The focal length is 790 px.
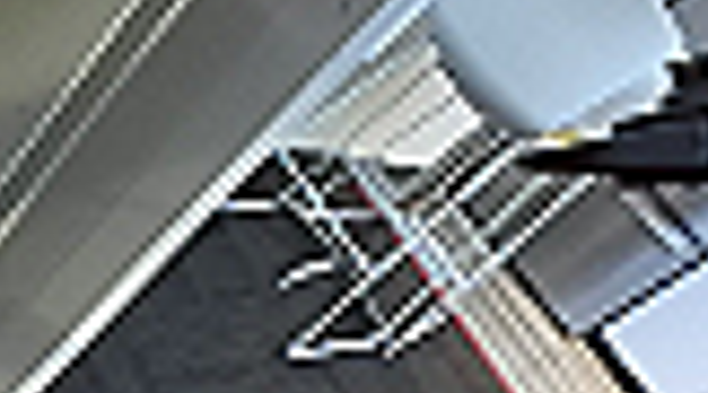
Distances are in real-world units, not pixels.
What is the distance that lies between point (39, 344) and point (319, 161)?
2.20 metres

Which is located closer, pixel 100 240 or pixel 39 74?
pixel 100 240

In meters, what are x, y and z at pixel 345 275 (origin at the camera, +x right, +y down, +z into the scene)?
(-0.031, 0.249, 2.500)

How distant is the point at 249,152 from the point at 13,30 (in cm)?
54.8

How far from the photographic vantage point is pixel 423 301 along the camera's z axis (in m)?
2.73

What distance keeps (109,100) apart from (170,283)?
1065 millimetres

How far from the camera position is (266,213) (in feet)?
8.00

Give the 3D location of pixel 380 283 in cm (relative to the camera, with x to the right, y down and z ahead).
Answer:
(8.0, 28.6, 258.7)

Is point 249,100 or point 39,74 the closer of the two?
point 249,100

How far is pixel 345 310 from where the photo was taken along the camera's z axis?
231.1 cm

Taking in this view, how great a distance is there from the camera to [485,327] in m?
3.10

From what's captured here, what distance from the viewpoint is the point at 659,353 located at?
3758 millimetres

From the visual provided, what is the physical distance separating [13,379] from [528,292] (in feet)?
11.05

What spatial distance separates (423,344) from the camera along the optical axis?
259.2cm

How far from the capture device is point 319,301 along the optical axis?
2.27 m

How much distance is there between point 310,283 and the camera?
231.8 cm

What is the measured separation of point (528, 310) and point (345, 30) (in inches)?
128.87

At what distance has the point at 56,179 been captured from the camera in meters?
0.81

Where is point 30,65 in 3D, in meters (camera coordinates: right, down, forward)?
(-0.392, -0.162, 0.929)

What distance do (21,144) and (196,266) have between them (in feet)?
3.37
